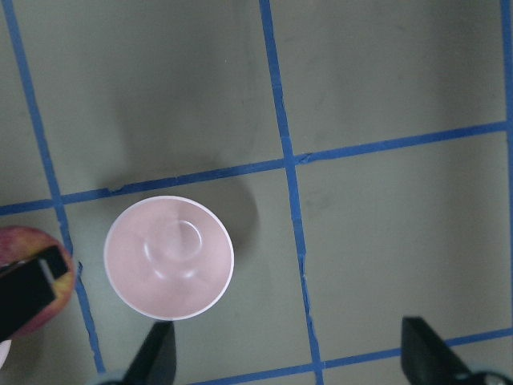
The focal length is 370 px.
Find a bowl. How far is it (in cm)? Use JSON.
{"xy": [169, 258], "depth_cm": 40.4}
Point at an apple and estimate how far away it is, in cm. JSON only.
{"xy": [32, 241], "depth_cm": 26.5}
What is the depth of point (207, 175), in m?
0.389
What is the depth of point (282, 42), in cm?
36.8
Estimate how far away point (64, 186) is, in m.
0.385
